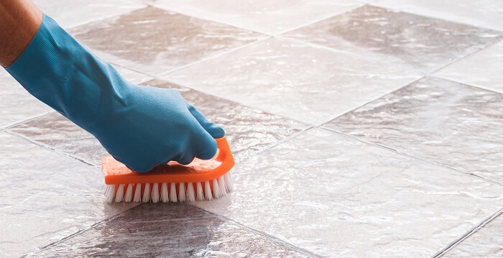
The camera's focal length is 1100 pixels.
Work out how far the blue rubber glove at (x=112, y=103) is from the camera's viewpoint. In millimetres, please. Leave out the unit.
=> 1236
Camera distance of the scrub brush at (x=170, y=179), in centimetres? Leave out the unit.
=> 126.4
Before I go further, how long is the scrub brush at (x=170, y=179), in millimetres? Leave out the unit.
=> 144
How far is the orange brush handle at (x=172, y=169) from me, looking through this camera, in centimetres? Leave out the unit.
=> 127.9
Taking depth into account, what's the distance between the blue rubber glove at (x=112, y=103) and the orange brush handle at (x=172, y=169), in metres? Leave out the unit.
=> 0.107
